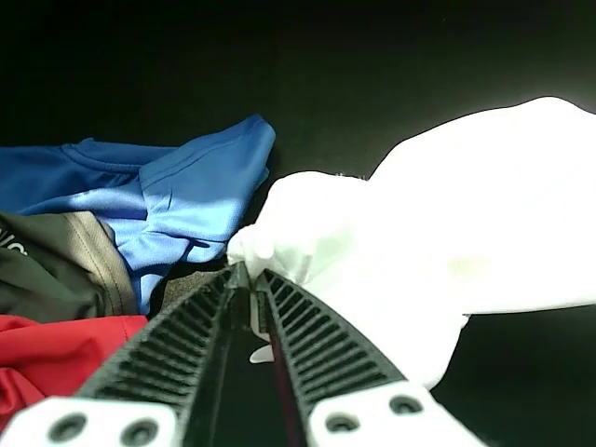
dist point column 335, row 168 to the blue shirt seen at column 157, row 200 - 140 mm
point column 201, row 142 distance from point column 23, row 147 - 151 mm
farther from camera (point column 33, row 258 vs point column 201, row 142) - Point column 201, row 142
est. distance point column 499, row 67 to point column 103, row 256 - 327 mm
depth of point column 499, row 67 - 331 mm
